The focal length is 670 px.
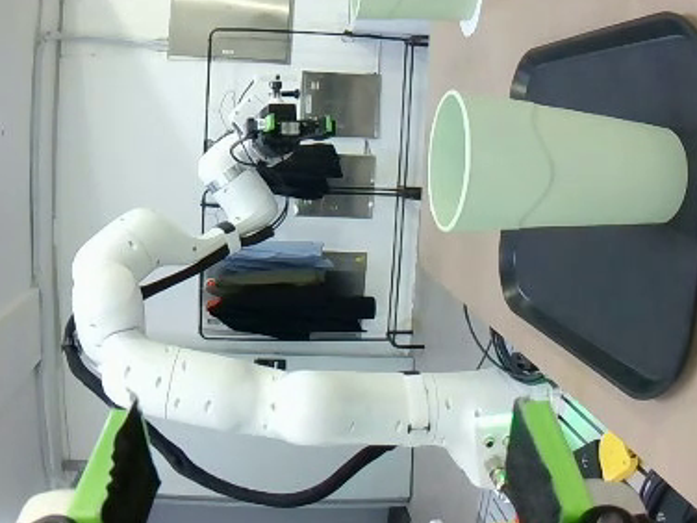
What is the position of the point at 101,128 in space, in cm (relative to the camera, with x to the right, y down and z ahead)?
(-161.9, -86.0, 414.2)

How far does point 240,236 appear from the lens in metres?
1.206

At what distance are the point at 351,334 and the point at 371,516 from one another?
146.7cm

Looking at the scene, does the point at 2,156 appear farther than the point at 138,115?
No

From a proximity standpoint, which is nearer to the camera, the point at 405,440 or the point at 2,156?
the point at 405,440

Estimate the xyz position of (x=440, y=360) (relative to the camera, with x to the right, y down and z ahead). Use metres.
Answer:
(0.496, 0.536, 3.584)

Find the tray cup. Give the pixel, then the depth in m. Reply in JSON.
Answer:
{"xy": [562, 164], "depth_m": 0.379}

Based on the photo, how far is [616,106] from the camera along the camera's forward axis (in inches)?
19.23

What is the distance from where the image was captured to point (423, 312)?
388.7 cm

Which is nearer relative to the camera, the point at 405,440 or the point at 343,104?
the point at 405,440

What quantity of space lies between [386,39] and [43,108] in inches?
87.81

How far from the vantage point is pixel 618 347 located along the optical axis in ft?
1.586

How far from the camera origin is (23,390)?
3.837 metres

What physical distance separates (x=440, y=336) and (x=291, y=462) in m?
1.365

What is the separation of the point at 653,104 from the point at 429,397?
583mm

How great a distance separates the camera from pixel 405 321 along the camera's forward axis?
4031 millimetres

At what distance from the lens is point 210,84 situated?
4103 mm

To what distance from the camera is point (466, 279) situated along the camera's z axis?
0.876 meters
